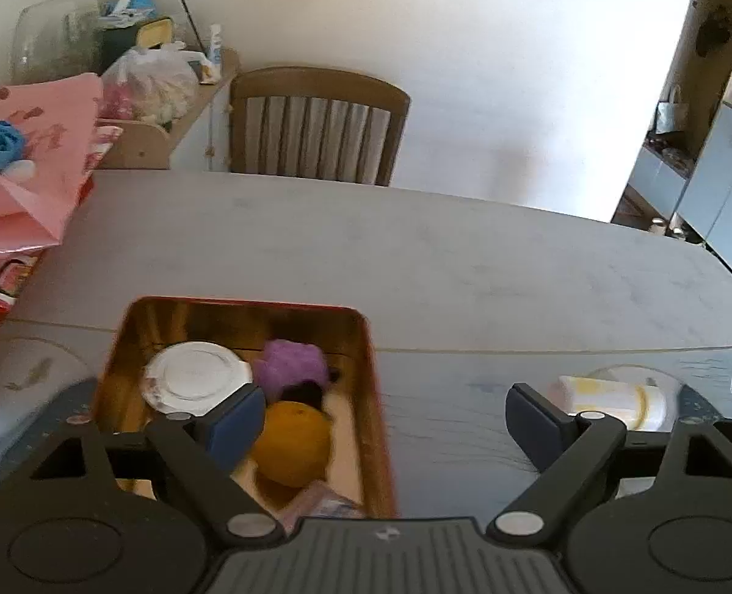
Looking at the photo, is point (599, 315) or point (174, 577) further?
point (599, 315)

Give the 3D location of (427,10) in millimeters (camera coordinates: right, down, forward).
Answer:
(150, -735, 998)

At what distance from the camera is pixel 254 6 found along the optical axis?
95.5 centimetres

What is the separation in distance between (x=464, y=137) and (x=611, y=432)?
4.198 feet

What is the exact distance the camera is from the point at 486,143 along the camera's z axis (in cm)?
126.0

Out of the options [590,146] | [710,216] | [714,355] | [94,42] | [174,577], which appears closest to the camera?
[174,577]

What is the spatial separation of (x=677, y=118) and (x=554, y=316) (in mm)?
3076

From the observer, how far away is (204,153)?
838 millimetres

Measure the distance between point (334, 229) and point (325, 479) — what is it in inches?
12.44

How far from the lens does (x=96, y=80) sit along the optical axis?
0.458 meters

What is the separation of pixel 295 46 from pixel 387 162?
1.300 feet

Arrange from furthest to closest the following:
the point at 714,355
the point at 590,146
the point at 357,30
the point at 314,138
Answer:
the point at 590,146 > the point at 314,138 > the point at 357,30 > the point at 714,355

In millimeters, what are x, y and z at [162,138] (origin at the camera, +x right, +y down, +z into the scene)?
(-291, -222, 576)

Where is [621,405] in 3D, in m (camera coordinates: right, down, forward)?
(0.212, 0.093, 0.331)

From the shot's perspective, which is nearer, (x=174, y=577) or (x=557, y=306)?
(x=174, y=577)

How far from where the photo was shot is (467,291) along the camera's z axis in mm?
485

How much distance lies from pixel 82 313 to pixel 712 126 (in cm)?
297.6

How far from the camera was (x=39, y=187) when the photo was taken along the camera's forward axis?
30.6 centimetres

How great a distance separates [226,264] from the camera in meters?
0.461

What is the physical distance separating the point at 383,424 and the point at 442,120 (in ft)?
3.676

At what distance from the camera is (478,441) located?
1.118ft

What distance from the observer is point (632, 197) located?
108.69 inches

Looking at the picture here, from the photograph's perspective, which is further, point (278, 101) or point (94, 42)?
point (278, 101)
